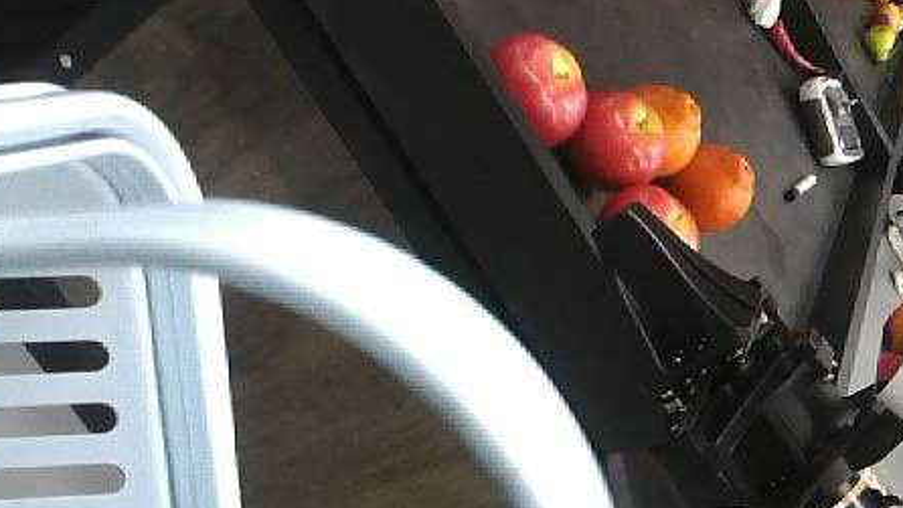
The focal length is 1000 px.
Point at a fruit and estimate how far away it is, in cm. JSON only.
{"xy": [541, 69], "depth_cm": 86.4}
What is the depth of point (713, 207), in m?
1.07
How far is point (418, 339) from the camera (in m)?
0.09
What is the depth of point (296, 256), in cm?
9.4
